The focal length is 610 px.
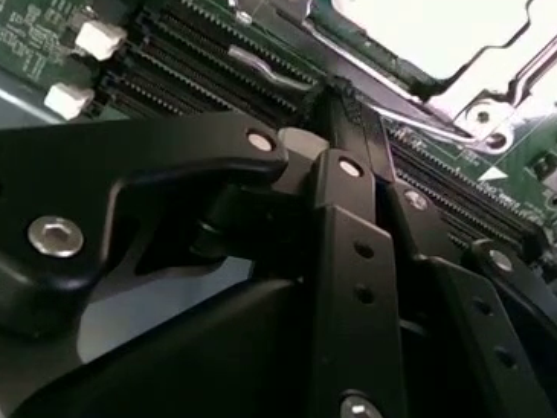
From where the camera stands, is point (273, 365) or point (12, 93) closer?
point (273, 365)

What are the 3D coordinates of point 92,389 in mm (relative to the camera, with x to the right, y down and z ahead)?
(-19, 19, 65)

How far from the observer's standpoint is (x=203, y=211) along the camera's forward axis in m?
0.110

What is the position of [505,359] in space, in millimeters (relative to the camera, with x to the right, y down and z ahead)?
(33, 22, 88)

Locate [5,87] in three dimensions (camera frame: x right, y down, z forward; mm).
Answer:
(-75, -34, 166)

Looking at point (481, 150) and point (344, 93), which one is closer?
point (344, 93)

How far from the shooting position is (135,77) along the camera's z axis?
0.528 feet

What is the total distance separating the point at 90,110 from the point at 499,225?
0.418 ft

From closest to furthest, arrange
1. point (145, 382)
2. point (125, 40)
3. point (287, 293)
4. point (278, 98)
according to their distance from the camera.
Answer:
point (145, 382) < point (287, 293) < point (125, 40) < point (278, 98)

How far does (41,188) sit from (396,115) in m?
0.109

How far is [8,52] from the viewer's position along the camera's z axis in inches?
6.51

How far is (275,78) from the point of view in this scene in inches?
6.41

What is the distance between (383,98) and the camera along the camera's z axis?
0.164 meters

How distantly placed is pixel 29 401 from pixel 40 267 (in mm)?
15

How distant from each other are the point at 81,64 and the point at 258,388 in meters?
0.103

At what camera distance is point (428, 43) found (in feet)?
0.481

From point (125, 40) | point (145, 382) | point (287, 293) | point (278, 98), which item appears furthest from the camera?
point (278, 98)

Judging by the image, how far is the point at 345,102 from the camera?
14.9cm

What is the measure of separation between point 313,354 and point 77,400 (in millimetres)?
26

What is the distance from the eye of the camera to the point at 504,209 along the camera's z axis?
0.614 feet

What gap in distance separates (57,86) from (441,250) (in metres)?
0.101

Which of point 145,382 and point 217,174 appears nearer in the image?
point 145,382

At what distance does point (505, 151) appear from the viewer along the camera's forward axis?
0.175m
